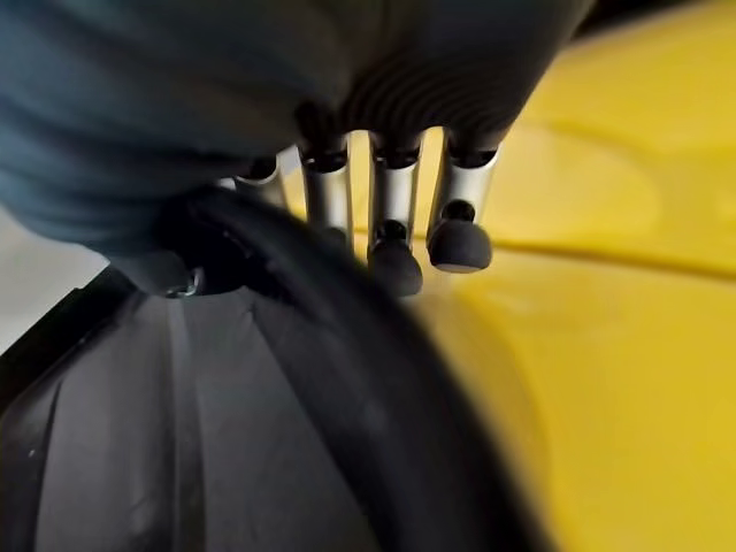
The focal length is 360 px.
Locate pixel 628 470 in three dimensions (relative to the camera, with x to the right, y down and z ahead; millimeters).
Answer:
(129, 82, 169)

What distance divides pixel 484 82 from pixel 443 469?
0.08 m

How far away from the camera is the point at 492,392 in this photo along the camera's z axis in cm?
20.1

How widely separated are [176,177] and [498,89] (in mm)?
66

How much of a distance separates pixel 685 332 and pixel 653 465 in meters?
0.07

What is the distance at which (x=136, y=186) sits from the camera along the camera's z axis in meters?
0.07

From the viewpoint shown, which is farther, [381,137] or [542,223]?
[542,223]

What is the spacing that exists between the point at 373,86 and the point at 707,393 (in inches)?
8.03

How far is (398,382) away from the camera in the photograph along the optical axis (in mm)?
89

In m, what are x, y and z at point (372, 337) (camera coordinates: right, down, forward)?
(0.005, 0.011, 0.093)

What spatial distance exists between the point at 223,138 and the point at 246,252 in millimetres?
39

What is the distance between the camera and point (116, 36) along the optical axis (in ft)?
0.15

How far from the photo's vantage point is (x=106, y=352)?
0.649 feet

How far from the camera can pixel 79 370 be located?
0.20 meters

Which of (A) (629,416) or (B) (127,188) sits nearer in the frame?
(B) (127,188)

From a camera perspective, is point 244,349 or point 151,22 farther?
point 244,349

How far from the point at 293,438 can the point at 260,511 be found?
0.092 ft

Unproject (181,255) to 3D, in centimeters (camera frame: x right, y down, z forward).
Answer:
(-4.5, -1.0, 9.7)

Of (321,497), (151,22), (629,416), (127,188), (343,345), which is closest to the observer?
(151,22)

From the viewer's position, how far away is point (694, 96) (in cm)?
20.7

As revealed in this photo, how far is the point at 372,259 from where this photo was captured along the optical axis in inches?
4.87

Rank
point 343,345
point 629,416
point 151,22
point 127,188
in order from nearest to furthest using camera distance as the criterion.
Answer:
point 151,22 → point 127,188 → point 343,345 → point 629,416

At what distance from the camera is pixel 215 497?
0.14 meters
